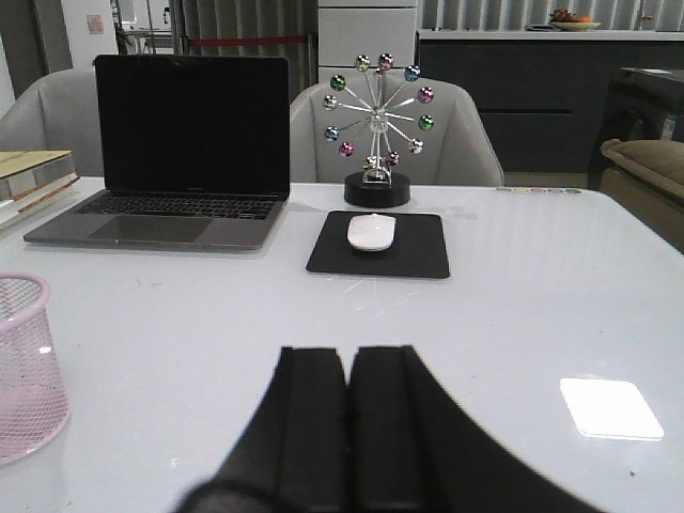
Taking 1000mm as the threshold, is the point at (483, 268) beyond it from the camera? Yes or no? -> no
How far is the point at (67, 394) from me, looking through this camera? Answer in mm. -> 404
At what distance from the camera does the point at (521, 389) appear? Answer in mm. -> 407
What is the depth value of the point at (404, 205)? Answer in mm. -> 811
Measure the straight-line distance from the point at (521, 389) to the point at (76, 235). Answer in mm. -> 555
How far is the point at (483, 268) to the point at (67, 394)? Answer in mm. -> 431
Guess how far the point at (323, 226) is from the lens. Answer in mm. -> 724
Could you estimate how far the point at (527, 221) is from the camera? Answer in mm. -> 744
